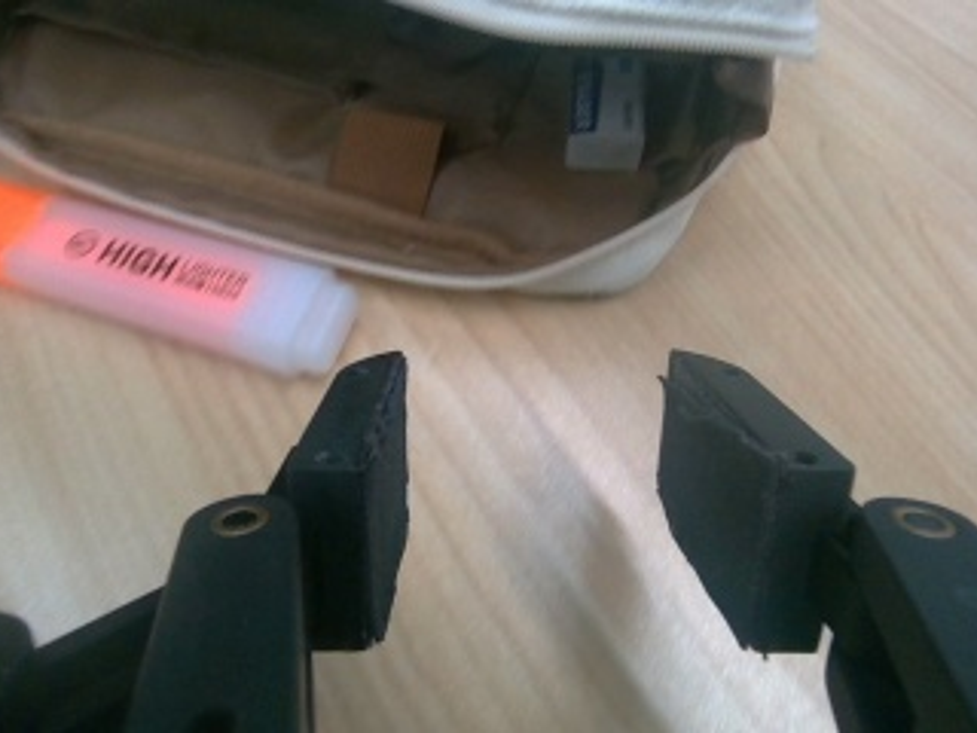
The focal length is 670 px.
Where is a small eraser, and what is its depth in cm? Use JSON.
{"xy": [606, 105], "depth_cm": 16.0}
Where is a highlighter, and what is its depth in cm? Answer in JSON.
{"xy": [239, 300], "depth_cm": 14.4}
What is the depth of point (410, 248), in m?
0.156
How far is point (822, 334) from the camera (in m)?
0.152
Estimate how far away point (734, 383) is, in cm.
8.6
